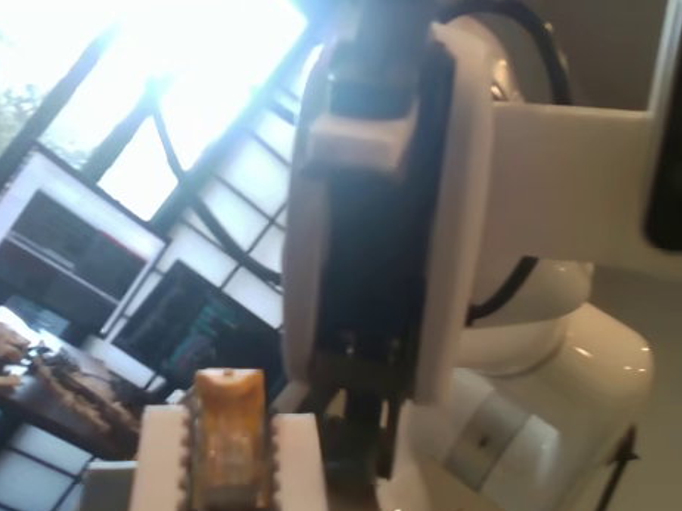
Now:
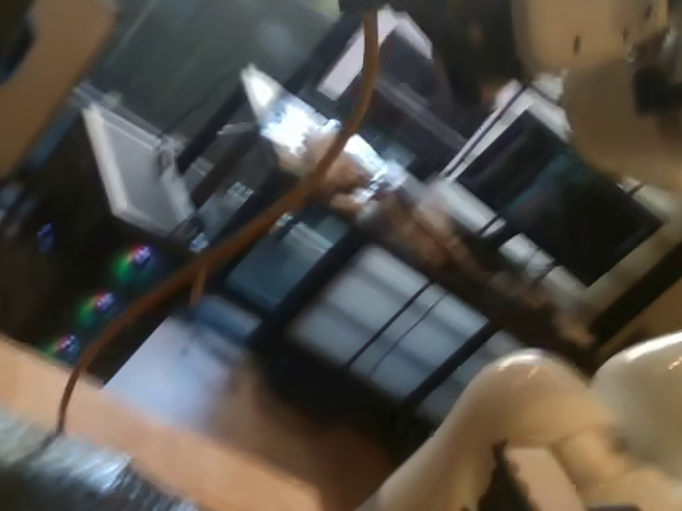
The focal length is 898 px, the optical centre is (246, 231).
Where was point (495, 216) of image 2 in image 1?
[155, 372]
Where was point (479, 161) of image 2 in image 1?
[134, 319]
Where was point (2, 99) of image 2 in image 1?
out of view
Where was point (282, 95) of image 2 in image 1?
out of view
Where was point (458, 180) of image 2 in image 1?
[115, 342]
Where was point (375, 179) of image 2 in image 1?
[29, 350]
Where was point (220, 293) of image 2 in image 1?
out of view
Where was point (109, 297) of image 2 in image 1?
out of view
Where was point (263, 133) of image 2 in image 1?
out of view
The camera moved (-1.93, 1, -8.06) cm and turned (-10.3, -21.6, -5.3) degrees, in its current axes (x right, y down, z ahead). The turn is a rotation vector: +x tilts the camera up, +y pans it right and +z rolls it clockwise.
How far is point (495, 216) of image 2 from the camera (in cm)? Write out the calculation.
Match in image 1: (155, 372)
Lens distortion: small
Without the rotation = (155, 372) rotated by (10.3, 21.6, 5.3) degrees = (494, 217)
Shift in x = 494 - 495 = -1 px, too small to triangulate
Depth by eye ≈ 269.5 cm
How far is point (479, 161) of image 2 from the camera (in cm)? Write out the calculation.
Match in image 1: (134, 319)
Lens distortion: small
Without the rotation = (134, 319) rotated by (10.3, 21.6, 5.3) degrees = (478, 161)
Shift in x = 478 - 479 = -1 px, too small to triangulate
Depth by eye ≈ 260.1 cm
